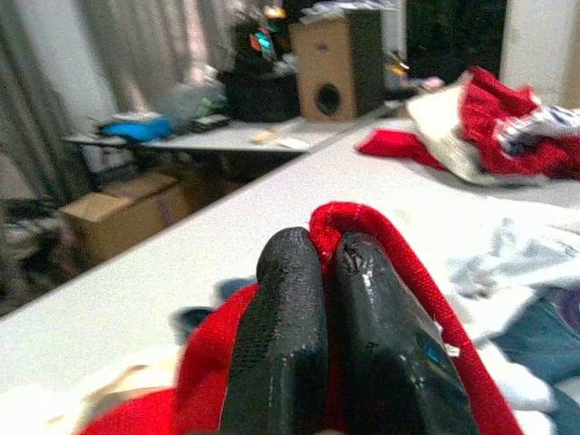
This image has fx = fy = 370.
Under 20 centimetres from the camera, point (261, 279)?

yes

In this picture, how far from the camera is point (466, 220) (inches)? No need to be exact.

14

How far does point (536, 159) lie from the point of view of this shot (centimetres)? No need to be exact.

60

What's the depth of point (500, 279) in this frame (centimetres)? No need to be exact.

37

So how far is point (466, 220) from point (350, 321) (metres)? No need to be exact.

0.35

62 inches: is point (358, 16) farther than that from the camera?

no

